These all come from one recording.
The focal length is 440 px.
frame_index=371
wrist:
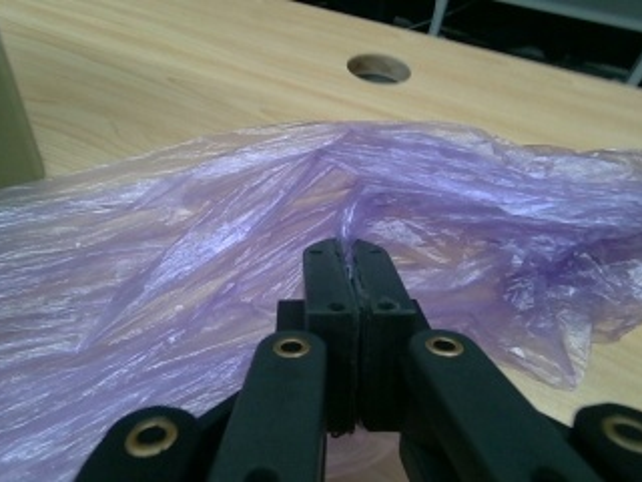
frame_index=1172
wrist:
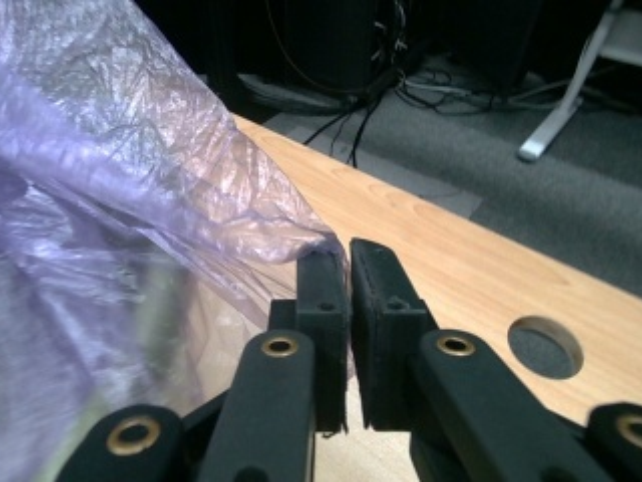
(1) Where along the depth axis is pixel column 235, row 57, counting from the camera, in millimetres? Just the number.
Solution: 1508
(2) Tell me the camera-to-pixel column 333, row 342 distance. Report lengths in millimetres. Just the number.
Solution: 76
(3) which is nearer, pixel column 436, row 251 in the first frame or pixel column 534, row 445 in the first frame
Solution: pixel column 534, row 445 in the first frame
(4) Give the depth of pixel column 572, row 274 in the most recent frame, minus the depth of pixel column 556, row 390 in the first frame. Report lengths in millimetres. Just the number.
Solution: 183
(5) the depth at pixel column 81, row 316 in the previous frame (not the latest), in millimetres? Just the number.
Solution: 169
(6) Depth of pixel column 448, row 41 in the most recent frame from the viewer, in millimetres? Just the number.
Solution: 1821
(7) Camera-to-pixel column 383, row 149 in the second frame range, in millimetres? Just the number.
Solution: 1571
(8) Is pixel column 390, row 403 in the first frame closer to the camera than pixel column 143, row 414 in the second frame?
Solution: No
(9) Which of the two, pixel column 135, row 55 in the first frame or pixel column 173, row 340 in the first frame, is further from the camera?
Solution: pixel column 135, row 55 in the first frame
